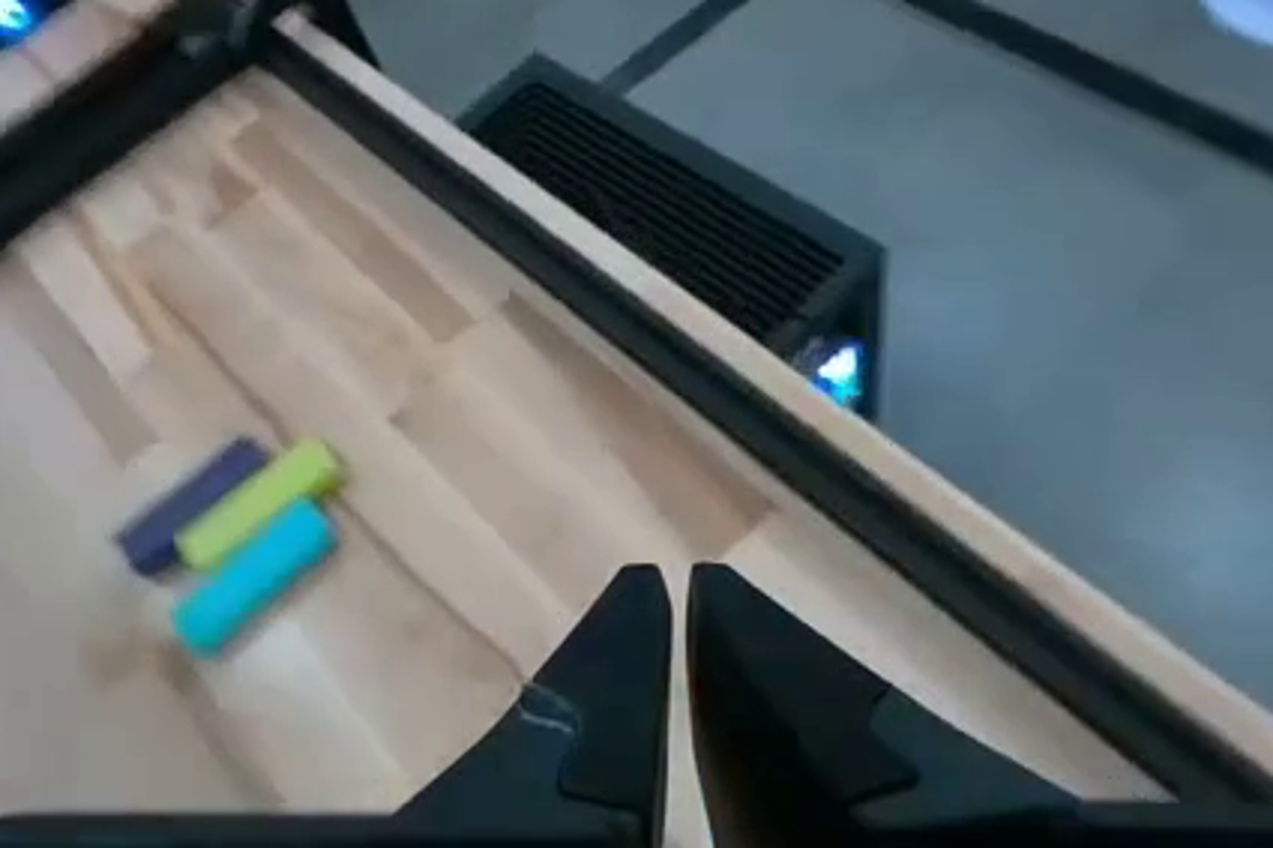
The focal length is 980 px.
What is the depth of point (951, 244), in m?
1.451
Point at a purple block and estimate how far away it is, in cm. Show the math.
Position in the image: (148, 540)
Edge pixels: (129, 563), (266, 451)
Apparent size = √((266 − 129)² + (563 − 451)²) = 177 px
Real size ≈ 7.7 cm
Depth = focal length × real size ÷ apparent size = 980 × 7.7 ÷ 177 = 42.6 cm
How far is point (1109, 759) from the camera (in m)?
0.321
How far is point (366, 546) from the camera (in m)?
0.426
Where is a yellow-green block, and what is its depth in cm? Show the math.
Position in the image: (301, 474)
Edge pixels: (181, 555), (330, 456)
Apparent size = √((330 − 181)² + (555 − 456)²) = 179 px
Real size ≈ 7.8 cm
Depth = focal length × real size ÷ apparent size = 980 × 7.8 ÷ 179 = 42.7 cm
